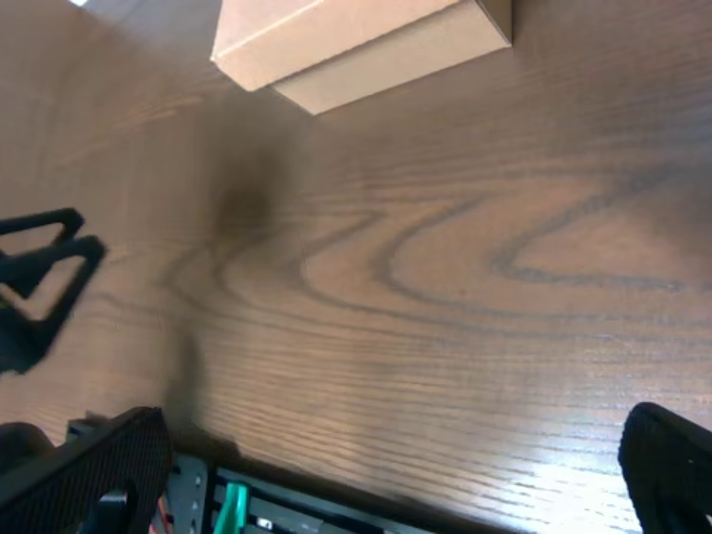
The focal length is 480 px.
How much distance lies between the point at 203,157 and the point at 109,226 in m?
0.221

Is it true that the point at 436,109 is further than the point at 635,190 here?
Yes

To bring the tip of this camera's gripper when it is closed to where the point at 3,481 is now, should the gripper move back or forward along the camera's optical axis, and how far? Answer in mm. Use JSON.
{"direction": "back", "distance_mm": 25}

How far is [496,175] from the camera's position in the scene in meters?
0.311

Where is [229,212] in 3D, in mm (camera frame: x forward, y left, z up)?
(501, 128, 55)

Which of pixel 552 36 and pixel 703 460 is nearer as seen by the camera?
pixel 703 460

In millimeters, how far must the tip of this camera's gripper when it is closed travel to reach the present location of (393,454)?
247

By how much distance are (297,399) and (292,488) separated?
0.216 feet

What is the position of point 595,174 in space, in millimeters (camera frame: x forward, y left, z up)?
(269, -139, 54)

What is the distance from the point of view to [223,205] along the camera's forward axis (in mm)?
511

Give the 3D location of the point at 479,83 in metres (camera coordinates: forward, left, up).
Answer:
(0.332, -0.088, 0.129)

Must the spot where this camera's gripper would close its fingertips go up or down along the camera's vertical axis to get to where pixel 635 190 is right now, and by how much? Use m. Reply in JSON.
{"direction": "up", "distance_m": 0.077}

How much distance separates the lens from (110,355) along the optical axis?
609 mm

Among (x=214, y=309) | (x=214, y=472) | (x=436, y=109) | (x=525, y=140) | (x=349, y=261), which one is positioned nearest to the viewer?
(x=525, y=140)

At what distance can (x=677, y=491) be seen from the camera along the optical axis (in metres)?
0.071

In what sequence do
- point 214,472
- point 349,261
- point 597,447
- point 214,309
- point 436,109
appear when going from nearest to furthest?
point 597,447 < point 436,109 < point 349,261 < point 214,472 < point 214,309

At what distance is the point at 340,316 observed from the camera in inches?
14.81

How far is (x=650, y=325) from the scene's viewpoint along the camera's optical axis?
23.7 cm

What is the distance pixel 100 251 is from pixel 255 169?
0.205 m

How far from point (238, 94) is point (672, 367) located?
48.1cm

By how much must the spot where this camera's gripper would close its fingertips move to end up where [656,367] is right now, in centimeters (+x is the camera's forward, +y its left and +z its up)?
(13.8, -14.6, -1.6)

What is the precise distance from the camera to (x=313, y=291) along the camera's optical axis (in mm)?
401

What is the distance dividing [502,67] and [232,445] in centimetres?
37.8

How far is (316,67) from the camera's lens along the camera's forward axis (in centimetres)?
36.5

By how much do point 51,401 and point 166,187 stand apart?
0.358m

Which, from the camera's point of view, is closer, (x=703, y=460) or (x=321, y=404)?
(x=703, y=460)

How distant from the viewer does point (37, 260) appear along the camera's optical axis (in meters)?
0.293
